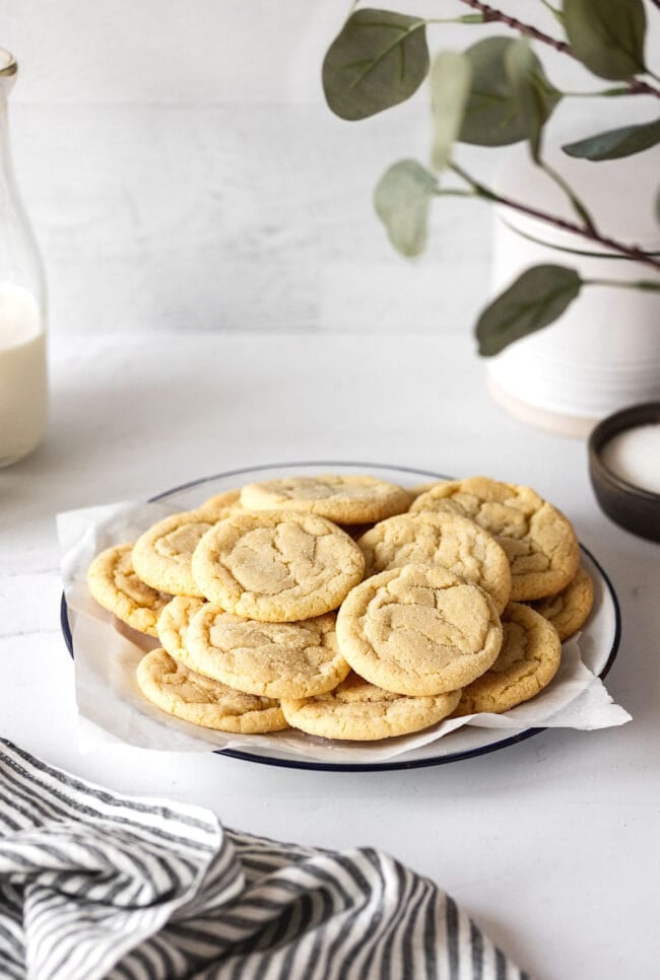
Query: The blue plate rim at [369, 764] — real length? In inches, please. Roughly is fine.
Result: Roughly 10 inches.
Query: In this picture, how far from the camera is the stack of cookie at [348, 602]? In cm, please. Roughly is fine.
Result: Depth: 94 centimeters.
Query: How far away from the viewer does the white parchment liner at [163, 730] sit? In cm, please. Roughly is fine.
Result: Its depth is about 91 centimeters.
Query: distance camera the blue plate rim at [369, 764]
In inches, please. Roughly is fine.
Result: 35 inches or so.
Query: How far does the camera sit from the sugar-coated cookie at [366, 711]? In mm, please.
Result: Roughly 905 millimeters from the viewpoint.
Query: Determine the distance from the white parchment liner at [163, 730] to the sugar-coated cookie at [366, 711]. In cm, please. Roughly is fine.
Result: I get 10 centimeters.
